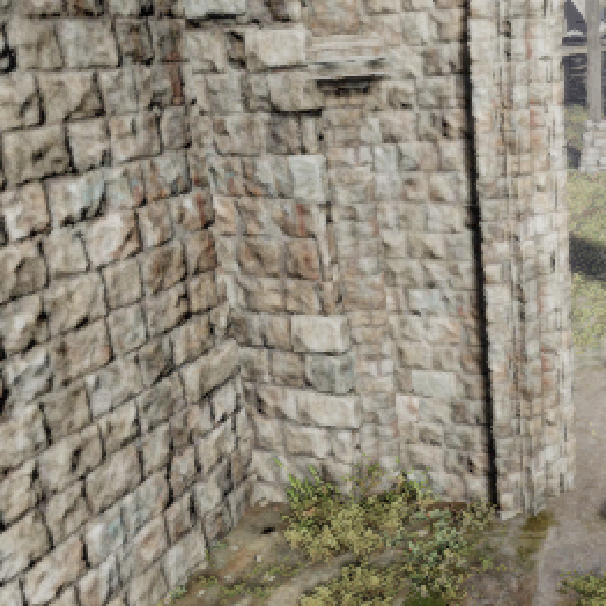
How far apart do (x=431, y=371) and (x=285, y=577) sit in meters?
2.46

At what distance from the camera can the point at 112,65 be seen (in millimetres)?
6747

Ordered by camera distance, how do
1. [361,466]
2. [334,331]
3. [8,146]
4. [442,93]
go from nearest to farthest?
[8,146]
[442,93]
[334,331]
[361,466]

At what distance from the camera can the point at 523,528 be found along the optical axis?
7.40 meters

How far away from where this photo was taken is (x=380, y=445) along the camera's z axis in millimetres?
8187

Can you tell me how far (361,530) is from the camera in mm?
7906

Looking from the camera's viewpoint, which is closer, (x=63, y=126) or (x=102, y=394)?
(x=63, y=126)

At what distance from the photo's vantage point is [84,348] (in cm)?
683

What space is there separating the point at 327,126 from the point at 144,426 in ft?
10.8

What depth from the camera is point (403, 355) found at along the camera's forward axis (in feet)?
25.8

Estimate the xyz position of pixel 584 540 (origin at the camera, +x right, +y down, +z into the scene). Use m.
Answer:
(2.74, 2.29, 7.00)

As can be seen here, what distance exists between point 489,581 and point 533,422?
1.51 metres

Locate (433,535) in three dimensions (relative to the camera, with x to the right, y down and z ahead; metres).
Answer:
(1.40, 2.36, 7.75)

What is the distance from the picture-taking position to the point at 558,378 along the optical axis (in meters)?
7.24

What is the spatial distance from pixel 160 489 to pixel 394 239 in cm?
326

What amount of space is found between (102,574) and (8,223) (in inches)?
126

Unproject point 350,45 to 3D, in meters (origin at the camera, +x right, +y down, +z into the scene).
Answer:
(0.46, -2.38, 6.68)

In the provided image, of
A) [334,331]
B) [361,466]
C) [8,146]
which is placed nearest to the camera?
[8,146]

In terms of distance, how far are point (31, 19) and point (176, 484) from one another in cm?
443

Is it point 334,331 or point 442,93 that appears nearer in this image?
point 442,93

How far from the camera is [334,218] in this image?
7432 millimetres

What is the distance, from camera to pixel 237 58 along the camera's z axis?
7.20 meters

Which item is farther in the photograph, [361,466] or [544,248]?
[361,466]
